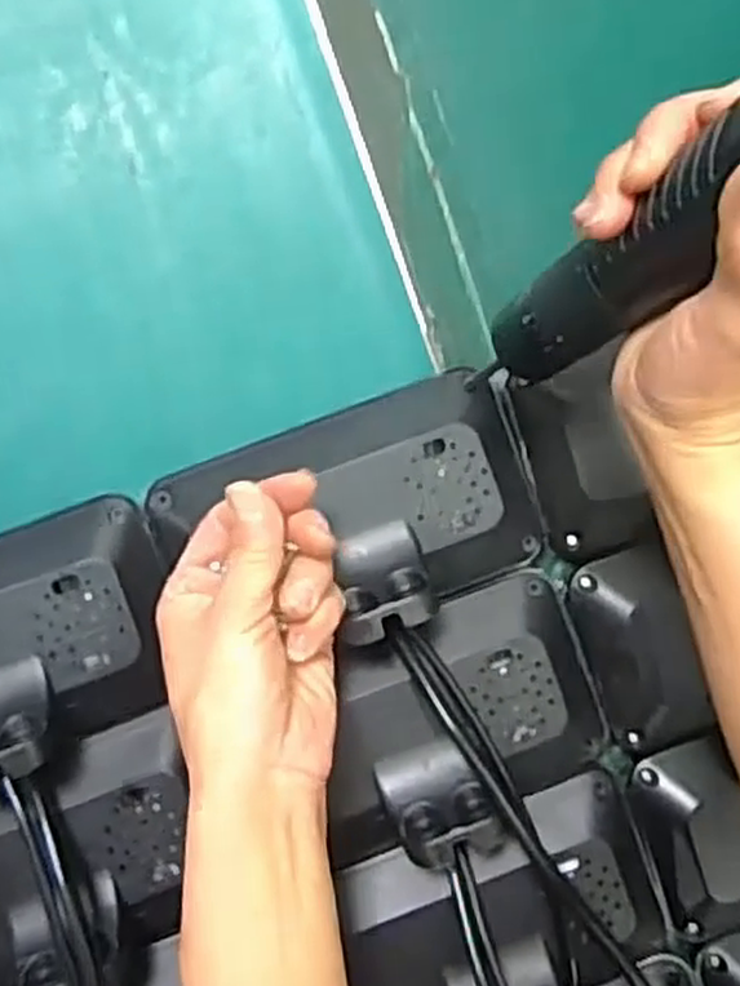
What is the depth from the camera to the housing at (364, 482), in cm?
39.8
